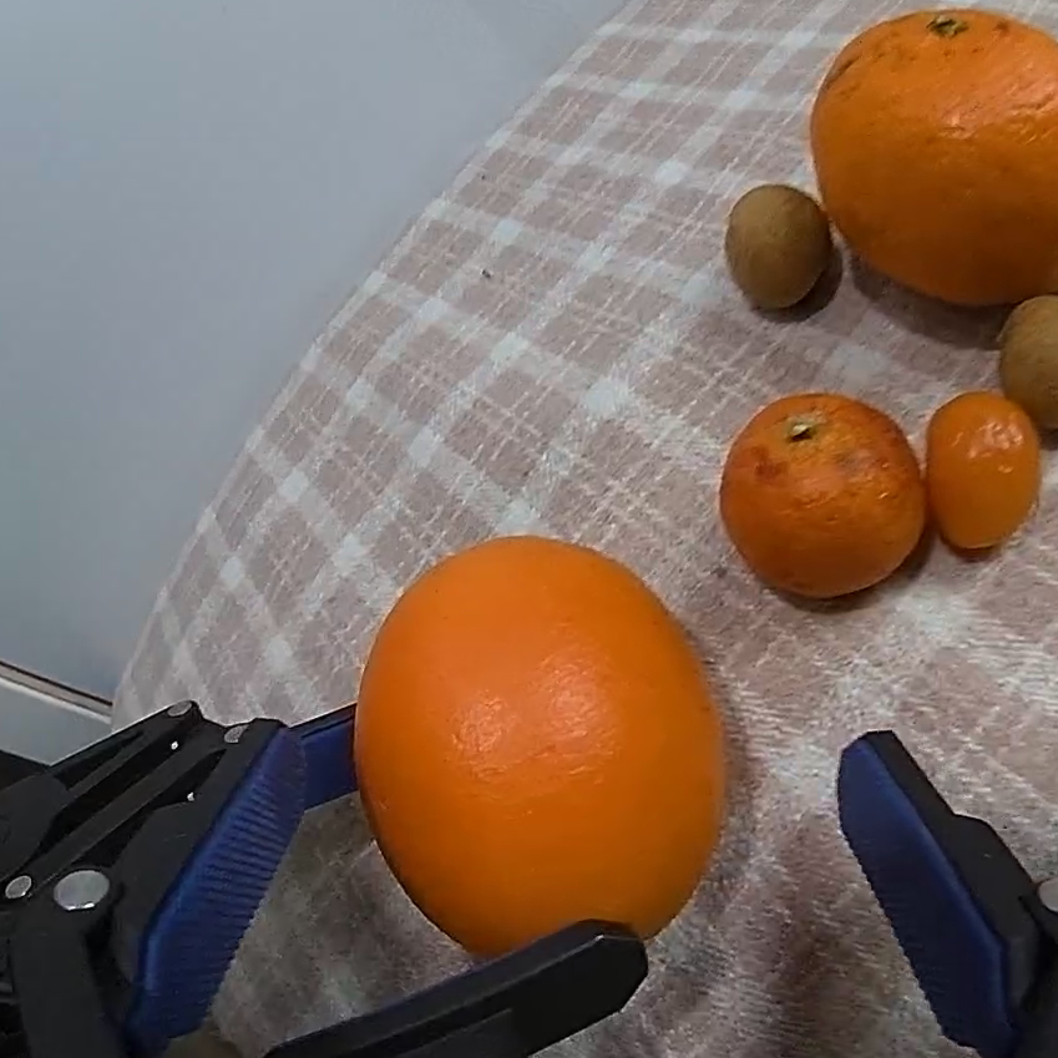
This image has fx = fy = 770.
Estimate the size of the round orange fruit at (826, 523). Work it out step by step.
Real span ≈ 3.7 cm
Edge pixels: (798, 393), (842, 594)
Span in pixels = √((842 - 798)² + (594 - 393)²) = 206 px
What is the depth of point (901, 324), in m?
0.16
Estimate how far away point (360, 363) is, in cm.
26.3
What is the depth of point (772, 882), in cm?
12.4
